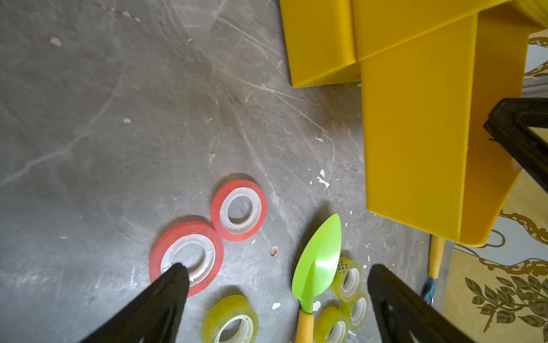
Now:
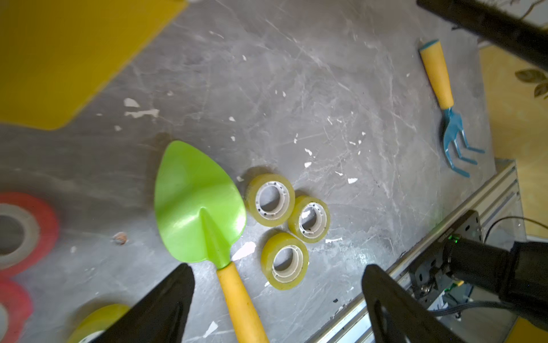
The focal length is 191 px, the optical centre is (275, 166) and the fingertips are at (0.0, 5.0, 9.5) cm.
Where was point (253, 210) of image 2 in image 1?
[337, 282]
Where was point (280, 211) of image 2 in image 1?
[349, 291]
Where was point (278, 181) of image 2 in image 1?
[356, 268]
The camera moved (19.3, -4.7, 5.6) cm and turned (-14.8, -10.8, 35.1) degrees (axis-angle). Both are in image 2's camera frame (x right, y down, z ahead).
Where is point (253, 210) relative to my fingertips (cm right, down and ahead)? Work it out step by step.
Match in image 1: (337, 282)
Lens distortion: small
With the camera's turn undone = (337, 282) rotated by (14.8, 10.8, -35.1) degrees = (414, 168)
Shift in x = 414 - 253 = 161 px
Pixels from centre = 414 - 275 = 139 px
Depth = (focal length * move right - pixels from centre * move ahead) / shift = (191 * 19.3 - 139 * 5.6) / 161 = (3686.3 - 778.4) / 161 = 2907.9 / 161 = 18.1 cm
Right of the camera ≈ -2.0 cm
Down from the camera ≈ 3.9 cm
From the fingertips = (right, down, depth) - fingertips = (-2.0, 3.9, 18.1) - (0.0, 5.0, 9.5) = (-2.0, -1.1, 8.6) cm
Between the fingers? no
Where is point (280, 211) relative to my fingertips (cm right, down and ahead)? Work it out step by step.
Match in image 1: (349, 291)
Lens distortion: small
With the camera's turn undone = (349, 291) rotated by (14.8, 10.8, -35.1) degrees = (431, 168)
Shift in x = 431 - 280 = 151 px
Pixels from centre = 431 - 275 = 156 px
Depth = (focal length * move right - pixels from centre * move ahead) / shift = (191 * 19.3 - 156 * 5.6) / 151 = (3686.3 - 873.6) / 151 = 2812.7 / 151 = 18.6 cm
Right of the camera ≈ 0.5 cm
Down from the camera ≈ 4.1 cm
From the fingertips = (right, down, depth) - fingertips = (0.5, 4.1, 18.6) - (0.0, 5.0, 9.5) = (0.5, -0.9, 9.1) cm
Between the fingers? no
